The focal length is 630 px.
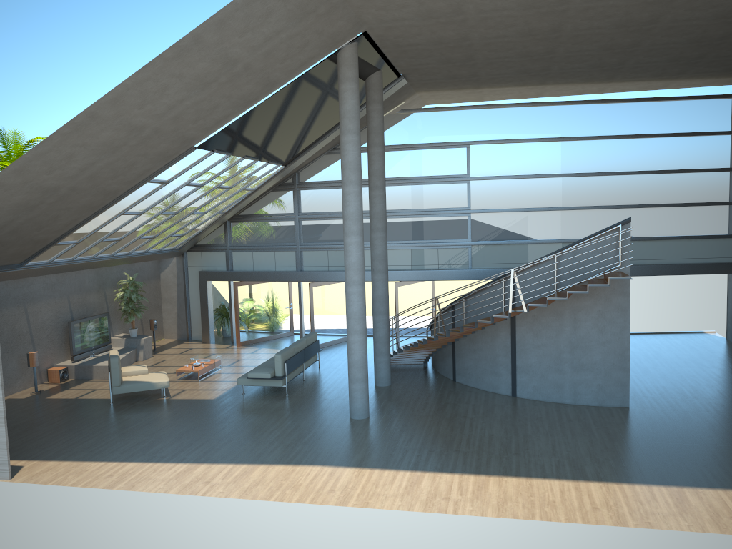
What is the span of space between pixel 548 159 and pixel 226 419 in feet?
35.6

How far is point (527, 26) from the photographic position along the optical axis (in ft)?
37.3

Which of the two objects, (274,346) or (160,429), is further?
(274,346)

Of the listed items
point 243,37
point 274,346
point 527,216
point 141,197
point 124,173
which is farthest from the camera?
point 274,346

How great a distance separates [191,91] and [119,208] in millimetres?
4274

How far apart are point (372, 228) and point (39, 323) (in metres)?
8.51

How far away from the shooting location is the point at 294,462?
9.97 m

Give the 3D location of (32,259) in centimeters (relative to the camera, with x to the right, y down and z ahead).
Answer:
(-693, -30, 1318)

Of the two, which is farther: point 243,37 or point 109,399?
point 109,399

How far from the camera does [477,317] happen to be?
13.6 m

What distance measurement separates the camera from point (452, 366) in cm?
1454

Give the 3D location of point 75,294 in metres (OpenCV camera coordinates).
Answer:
(-7.65, 0.52, 16.70)

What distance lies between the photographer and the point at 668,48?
1327 centimetres

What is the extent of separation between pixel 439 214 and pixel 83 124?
34.5 feet

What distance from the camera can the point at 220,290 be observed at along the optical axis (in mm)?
35047

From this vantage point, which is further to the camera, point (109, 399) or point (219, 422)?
point (109, 399)

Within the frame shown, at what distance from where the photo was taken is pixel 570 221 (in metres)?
17.3

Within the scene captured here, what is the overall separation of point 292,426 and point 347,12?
725 cm

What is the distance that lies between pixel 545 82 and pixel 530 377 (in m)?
8.02

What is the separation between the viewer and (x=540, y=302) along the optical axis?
11.6 m

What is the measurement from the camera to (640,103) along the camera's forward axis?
55.5 ft

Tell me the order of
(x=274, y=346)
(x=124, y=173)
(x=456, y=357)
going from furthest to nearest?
(x=274, y=346) → (x=456, y=357) → (x=124, y=173)

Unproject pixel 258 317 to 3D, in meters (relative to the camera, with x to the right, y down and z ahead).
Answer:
(-3.35, 1.35, 19.75)
